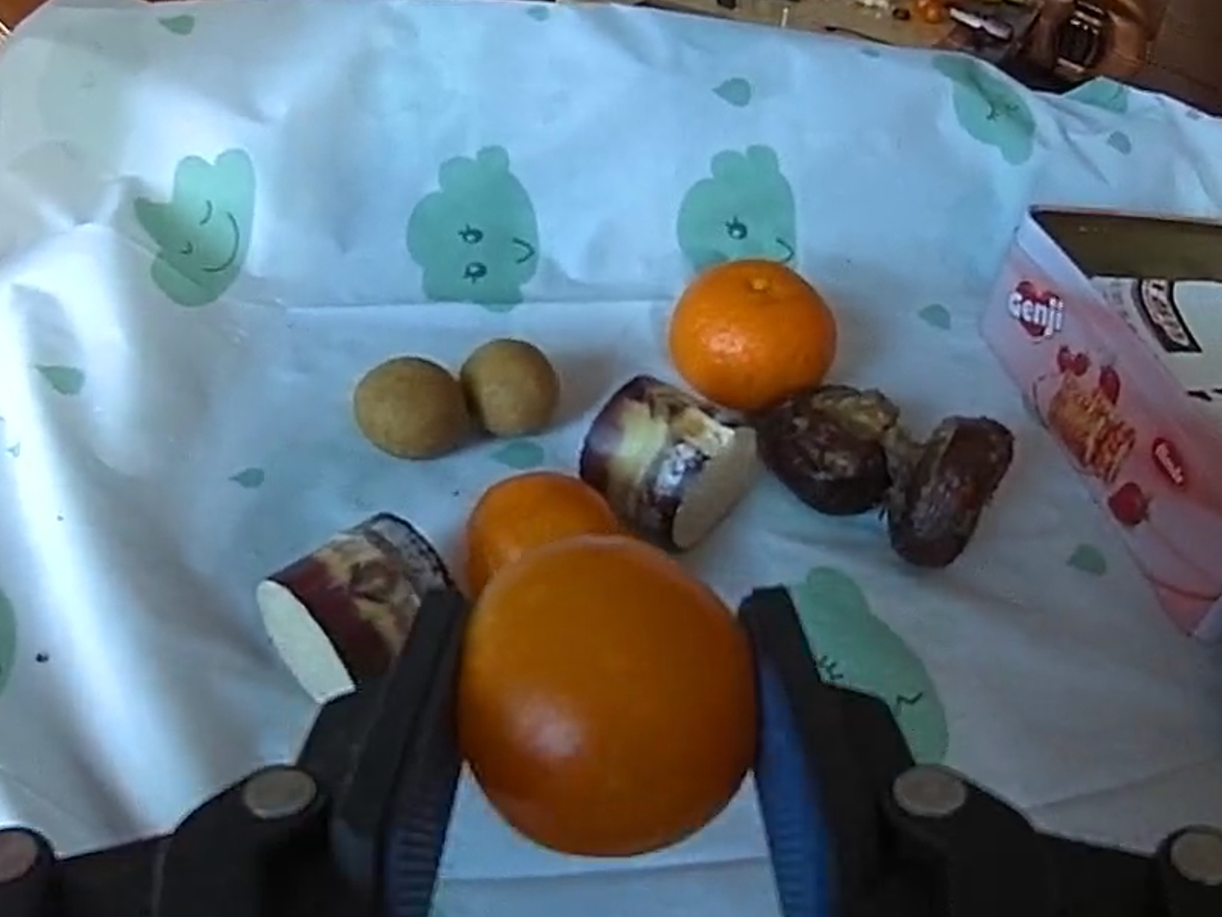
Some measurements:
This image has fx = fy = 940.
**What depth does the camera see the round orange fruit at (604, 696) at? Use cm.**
9.4 cm

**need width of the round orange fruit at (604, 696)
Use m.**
0.033 m

